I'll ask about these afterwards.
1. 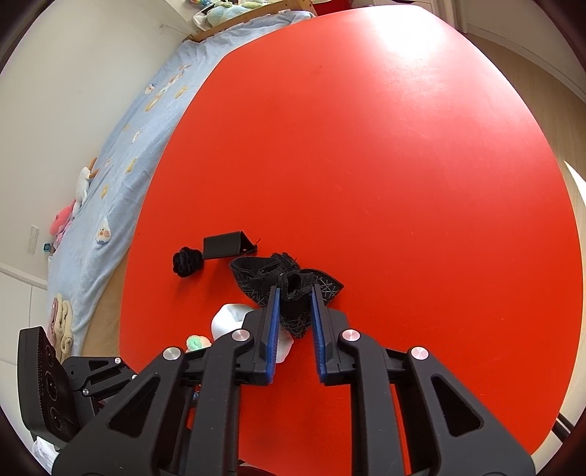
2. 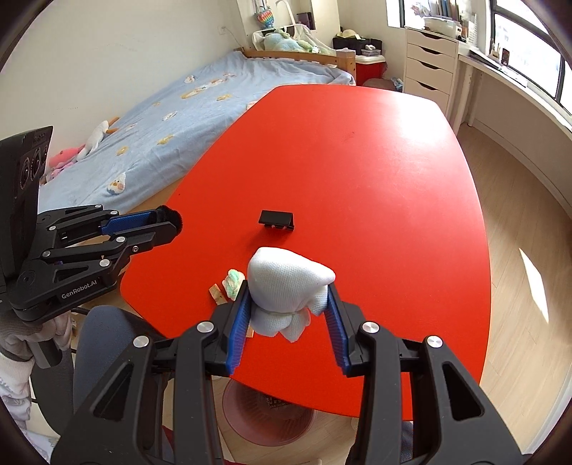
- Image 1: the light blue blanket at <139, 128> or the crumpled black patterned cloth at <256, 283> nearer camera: The crumpled black patterned cloth.
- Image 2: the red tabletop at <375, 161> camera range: 33.1cm.
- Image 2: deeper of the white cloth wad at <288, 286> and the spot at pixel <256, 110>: The spot at pixel <256, 110>.
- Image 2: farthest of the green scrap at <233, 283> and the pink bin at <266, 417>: The pink bin.
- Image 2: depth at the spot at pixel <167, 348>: 6.9cm.
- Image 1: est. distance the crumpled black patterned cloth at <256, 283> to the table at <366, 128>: 15.4cm.
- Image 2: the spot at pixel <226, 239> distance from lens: 29.1cm.
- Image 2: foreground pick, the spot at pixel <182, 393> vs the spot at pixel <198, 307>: The spot at pixel <182, 393>.
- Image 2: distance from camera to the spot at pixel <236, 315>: 8.6cm.
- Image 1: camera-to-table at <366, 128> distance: 17.1cm.
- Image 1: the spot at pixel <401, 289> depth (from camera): 12.3cm.
